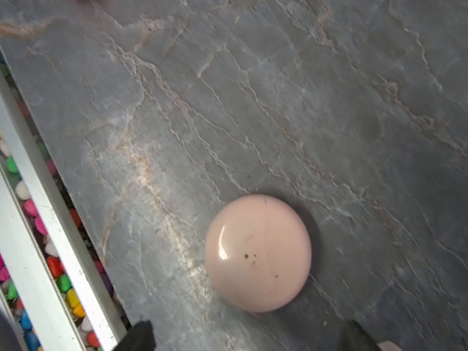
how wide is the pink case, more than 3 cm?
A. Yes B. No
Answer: A
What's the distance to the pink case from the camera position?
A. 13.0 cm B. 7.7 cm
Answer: A
